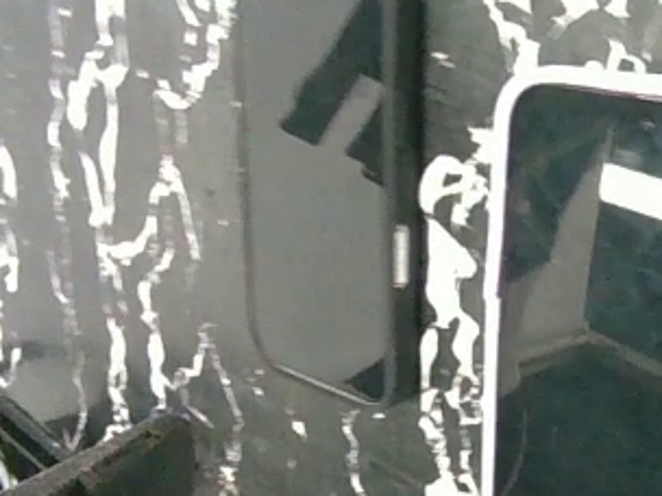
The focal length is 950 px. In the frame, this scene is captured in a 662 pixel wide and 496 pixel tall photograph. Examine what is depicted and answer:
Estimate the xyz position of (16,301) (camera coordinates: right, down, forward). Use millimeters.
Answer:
(-161, 29, 531)

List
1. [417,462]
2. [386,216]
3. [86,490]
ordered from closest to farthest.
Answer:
[86,490] → [386,216] → [417,462]

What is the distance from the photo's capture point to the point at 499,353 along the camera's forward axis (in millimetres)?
260

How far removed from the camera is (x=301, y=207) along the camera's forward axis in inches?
12.37

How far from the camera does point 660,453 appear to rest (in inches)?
8.68

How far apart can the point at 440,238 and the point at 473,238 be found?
0.013 m

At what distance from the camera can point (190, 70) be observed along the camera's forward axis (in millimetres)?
368

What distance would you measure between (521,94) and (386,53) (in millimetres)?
49

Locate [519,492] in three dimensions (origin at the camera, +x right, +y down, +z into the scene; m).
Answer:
(0.054, 0.070, 0.262)

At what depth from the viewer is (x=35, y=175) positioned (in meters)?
0.483

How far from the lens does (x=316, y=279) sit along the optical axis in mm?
314

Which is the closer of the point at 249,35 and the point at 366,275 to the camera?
the point at 366,275

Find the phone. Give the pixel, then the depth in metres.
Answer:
[615,362], 0.227 metres

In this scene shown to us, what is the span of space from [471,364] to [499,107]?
0.257 ft

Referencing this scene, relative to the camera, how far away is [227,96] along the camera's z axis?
0.353 metres

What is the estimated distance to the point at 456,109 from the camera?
270mm

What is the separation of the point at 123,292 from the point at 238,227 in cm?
10.1

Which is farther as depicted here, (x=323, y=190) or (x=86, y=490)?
(x=323, y=190)
